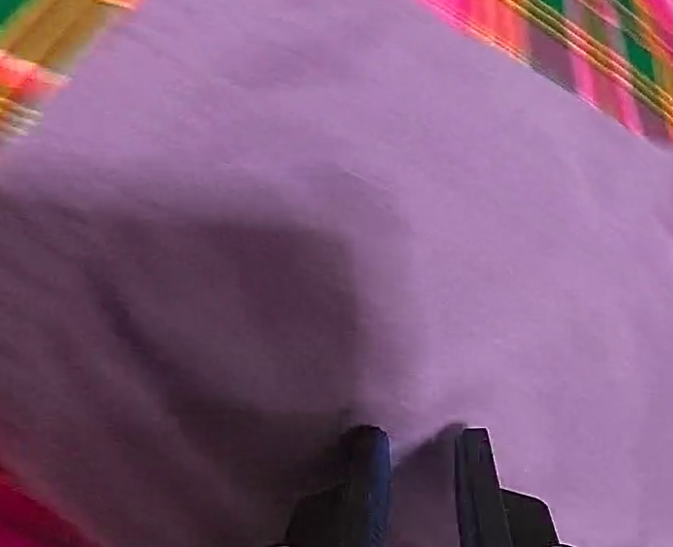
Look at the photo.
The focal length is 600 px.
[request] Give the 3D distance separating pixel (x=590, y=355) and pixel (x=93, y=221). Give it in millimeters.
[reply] 135 mm or so.
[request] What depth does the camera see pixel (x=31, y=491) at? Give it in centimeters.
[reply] That's 10.0 cm.
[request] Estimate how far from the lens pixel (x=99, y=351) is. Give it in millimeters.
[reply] The camera is 110 mm from pixel (x=99, y=351).
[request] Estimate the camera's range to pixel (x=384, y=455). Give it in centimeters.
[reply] Roughly 10.9 cm from the viewpoint.
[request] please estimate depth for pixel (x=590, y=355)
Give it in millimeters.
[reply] 160 mm, roughly.
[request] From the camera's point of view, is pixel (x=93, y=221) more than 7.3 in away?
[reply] no
